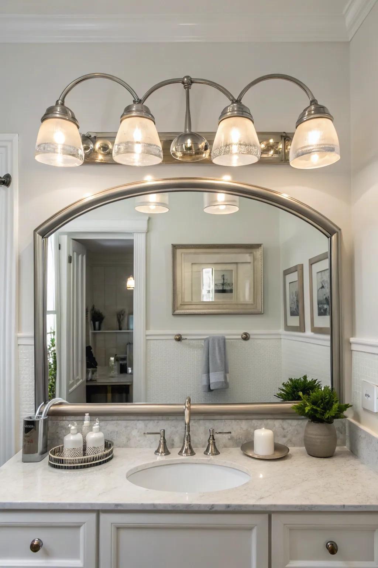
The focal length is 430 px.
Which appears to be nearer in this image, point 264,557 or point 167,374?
point 264,557

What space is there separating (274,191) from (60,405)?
123cm

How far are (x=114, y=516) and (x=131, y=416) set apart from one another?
1.61ft

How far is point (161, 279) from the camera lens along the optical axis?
1.76 m

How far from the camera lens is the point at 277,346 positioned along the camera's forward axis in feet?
5.73

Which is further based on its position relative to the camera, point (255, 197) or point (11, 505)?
point (255, 197)

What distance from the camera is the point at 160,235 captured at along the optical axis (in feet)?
5.79

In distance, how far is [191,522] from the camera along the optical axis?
1.26 metres

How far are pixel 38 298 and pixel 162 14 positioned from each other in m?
1.25

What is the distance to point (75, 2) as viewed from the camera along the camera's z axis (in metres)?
1.69

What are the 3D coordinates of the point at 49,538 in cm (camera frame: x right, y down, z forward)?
(-41, 75, 128)

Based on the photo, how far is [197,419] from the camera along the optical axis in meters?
1.73

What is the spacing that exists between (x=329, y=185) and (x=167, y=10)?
0.96 meters

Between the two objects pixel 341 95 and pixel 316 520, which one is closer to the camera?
pixel 316 520

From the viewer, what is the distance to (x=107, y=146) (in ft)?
5.86

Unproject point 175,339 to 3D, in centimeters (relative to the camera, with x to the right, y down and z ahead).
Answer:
(-5, 22, 175)

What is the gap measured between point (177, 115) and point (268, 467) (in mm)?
1413

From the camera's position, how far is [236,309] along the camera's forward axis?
1749 millimetres

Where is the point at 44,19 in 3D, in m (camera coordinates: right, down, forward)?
(-0.59, -1.08, 1.76)

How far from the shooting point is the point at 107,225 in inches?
69.7

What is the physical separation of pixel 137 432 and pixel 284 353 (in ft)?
2.19
